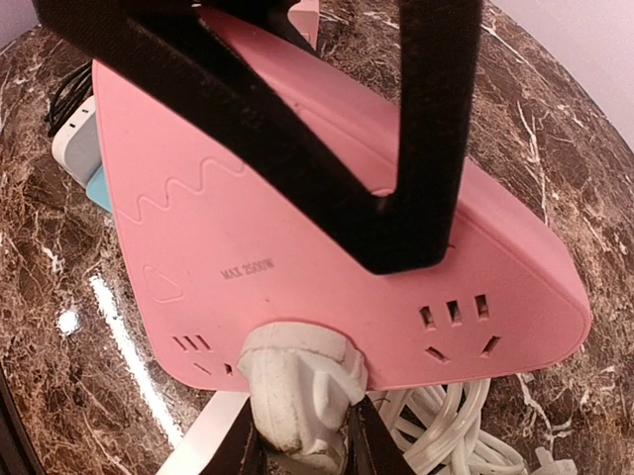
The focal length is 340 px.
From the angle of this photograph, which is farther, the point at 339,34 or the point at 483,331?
the point at 339,34

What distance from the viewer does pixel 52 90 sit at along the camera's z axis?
0.854ft

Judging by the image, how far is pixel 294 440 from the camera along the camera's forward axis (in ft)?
0.229

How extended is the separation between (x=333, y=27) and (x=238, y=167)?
1.059ft

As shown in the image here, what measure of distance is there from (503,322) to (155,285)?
0.303 ft

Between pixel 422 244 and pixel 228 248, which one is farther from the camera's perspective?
pixel 228 248

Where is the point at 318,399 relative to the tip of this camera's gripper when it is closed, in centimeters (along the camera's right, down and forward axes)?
(0.2, -1.4, -1.9)

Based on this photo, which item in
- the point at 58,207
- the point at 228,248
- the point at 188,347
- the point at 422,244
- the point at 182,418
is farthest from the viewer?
the point at 58,207

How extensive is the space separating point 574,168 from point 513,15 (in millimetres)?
291

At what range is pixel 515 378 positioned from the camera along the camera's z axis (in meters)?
0.201

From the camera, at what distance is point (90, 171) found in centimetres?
19.6

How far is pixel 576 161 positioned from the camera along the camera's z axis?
0.277m

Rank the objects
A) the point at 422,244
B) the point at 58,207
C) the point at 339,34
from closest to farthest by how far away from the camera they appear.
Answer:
the point at 422,244, the point at 58,207, the point at 339,34

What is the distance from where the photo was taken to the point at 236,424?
0.075 metres

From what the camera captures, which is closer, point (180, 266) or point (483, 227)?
point (483, 227)

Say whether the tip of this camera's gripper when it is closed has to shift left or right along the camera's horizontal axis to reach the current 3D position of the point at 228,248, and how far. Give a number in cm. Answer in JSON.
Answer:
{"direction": "left", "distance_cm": 1.8}

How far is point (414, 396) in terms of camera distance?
0.164 meters

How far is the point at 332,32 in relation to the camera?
0.997 ft

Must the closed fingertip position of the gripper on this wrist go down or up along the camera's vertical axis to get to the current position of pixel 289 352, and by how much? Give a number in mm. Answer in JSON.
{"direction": "up", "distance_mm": 25}

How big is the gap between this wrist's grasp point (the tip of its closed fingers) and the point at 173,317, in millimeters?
50

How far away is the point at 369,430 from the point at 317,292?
0.037 m

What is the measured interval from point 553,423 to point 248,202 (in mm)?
280

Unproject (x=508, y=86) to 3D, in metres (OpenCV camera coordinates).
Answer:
(0.221, -0.167, 0.302)

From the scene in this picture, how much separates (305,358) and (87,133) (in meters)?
0.199

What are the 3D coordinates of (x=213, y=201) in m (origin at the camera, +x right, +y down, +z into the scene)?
(-0.020, -0.008, 0.069)

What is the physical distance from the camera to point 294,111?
0.052m

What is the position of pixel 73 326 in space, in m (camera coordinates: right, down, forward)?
(-0.161, 0.060, 0.191)
